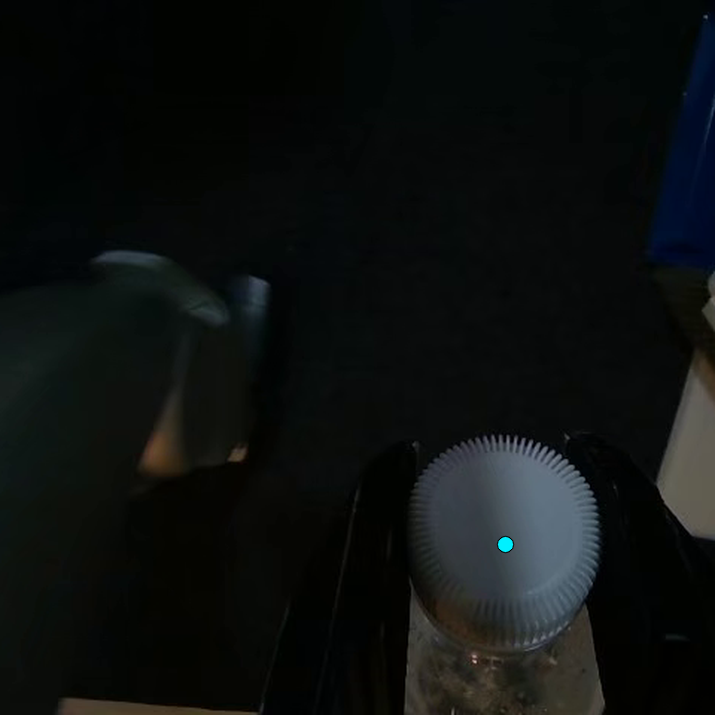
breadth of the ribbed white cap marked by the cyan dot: 0.024 m.
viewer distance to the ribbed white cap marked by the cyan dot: 0.076 m.
